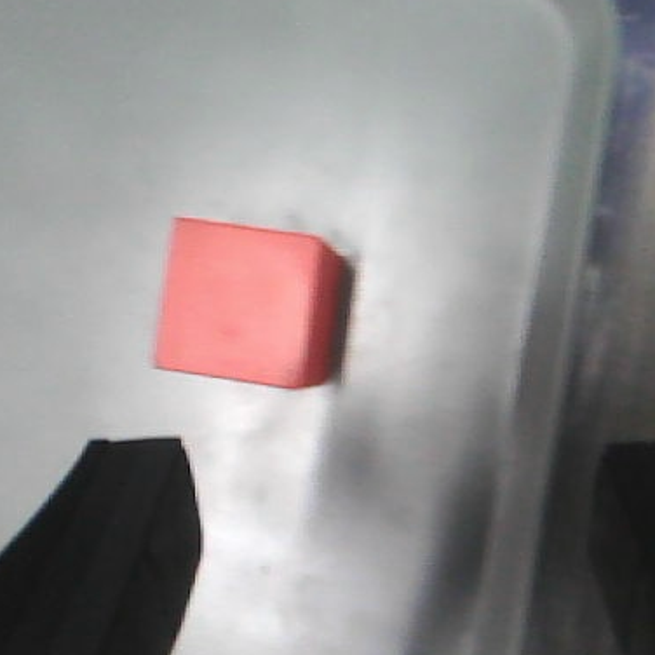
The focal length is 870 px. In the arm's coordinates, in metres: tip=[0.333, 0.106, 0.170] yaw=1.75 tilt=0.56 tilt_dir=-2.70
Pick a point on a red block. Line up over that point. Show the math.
Red block: pixel (249, 293)
Spot straight below the gripper: (440, 459)
Gap right in the picture ≈ -0.041 m
Gap up in the picture ≈ 0.038 m
Picture right, in the arm's axes = (cos(yaw), sin(yaw)) = (cos(1.75), sin(1.75)) = (-0.178, 0.984)
Picture up, in the arm's axes = (-sin(yaw), cos(yaw)) = (-0.984, -0.178)
Move = gap right · picture right + gap up · picture up = -0.041 · (-0.178, 0.984) + 0.038 · (-0.984, -0.178) = (-0.030, -0.047) m
Target = tip + move = (0.333, 0.106) + (-0.030, -0.047) = (0.303, 0.059) m
Length of the move = √((-0.030)² + (-0.047)²) = 0.056 m
Lined up before moving (within 0.02 m)? 0.056 ≥ 0.02, so no
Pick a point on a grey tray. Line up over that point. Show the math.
Grey tray: pixel (84, 67)
Spot straight below the gripper: (440, 459)
Gap right in the picture ≈ -0.102 m
Gap up in the picture ≈ 0.109 m
Picture right, in the arm's axes = (cos(yaw), sin(yaw)) = (cos(1.75), sin(1.75)) = (-0.178, 0.984)
Picture up, in the arm's axes = (-sin(yaw), cos(yaw)) = (-0.984, -0.178)
Move = gap right · picture right + gap up · picture up = -0.102 · (-0.178, 0.984) + 0.109 · (-0.984, -0.178) = (-0.089, -0.120) m
Target = tip + move = (0.333, 0.106) + (-0.089, -0.120) = (0.244, -0.014) m
Length of the move = √((-0.089)² + (-0.120)²) = 0.149 m
Lined up before moving (within 0.02 m)? 0.149 ≥ 0.02, so no
